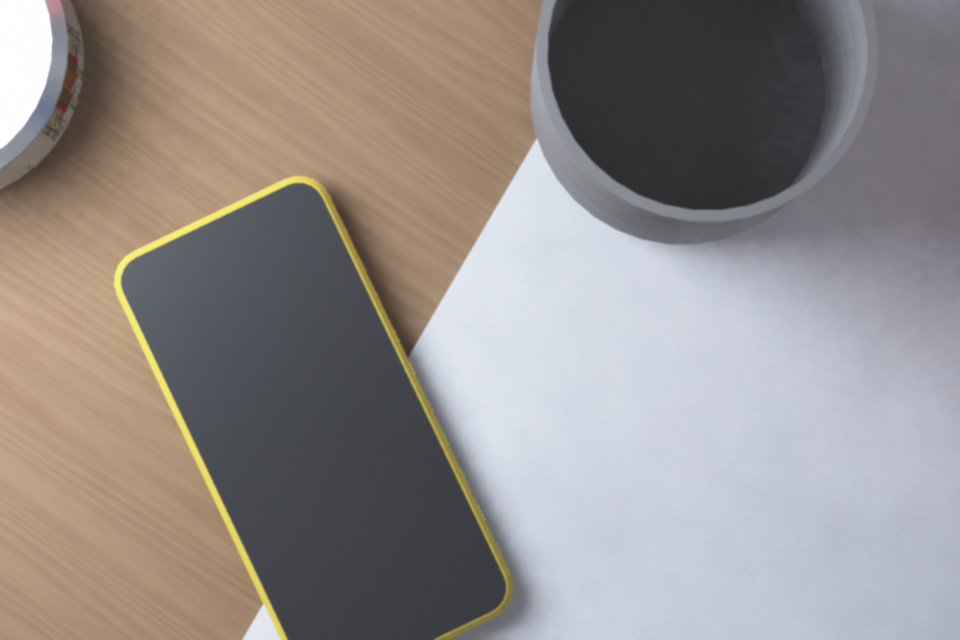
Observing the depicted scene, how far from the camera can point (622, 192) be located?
615 mm

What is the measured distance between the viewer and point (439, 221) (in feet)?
2.29

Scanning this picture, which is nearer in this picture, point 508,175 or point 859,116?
point 859,116

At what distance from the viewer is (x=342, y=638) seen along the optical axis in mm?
682

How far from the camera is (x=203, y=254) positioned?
687mm

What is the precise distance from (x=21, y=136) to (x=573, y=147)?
0.537ft

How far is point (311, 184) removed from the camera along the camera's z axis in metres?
0.69

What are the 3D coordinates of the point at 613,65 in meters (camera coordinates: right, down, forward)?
(0.040, -0.076, 0.693)

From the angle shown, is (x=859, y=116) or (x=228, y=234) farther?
(x=228, y=234)

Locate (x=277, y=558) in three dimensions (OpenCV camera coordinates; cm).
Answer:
(-6.0, 7.0, 68.3)

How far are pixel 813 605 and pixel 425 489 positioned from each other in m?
0.12

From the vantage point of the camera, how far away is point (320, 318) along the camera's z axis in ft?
2.25

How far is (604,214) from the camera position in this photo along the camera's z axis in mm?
674

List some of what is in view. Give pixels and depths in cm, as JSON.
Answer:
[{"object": "phone", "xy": [312, 424], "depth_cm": 68.4}]

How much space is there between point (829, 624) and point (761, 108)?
0.15 meters

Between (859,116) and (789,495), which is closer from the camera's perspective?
(859,116)

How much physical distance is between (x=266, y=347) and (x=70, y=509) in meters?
0.08

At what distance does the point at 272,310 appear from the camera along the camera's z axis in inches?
27.01
